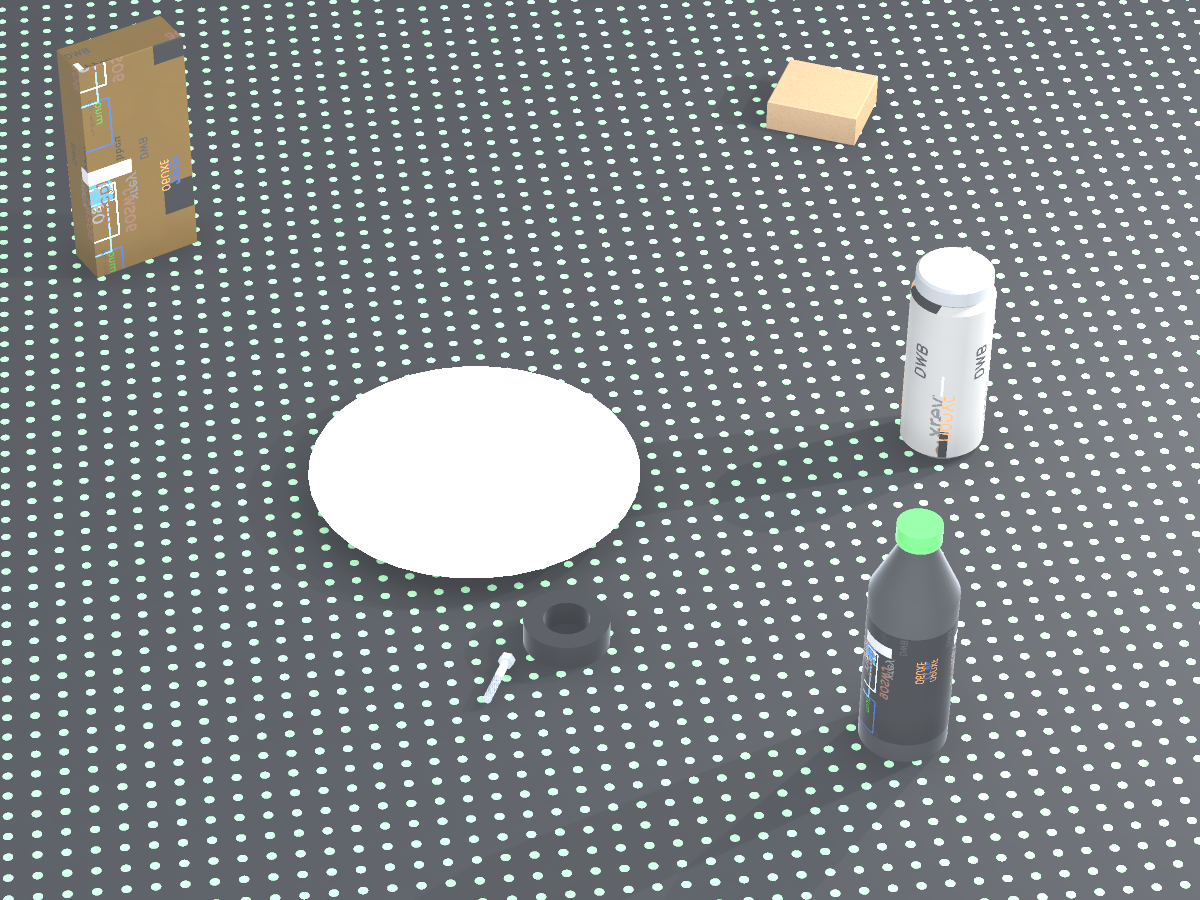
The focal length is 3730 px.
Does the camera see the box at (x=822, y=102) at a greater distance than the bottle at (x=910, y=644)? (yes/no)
Yes
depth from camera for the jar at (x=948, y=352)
2.63 meters
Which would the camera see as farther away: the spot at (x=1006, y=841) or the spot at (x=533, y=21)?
The spot at (x=533, y=21)
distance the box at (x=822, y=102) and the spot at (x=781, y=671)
0.65 meters
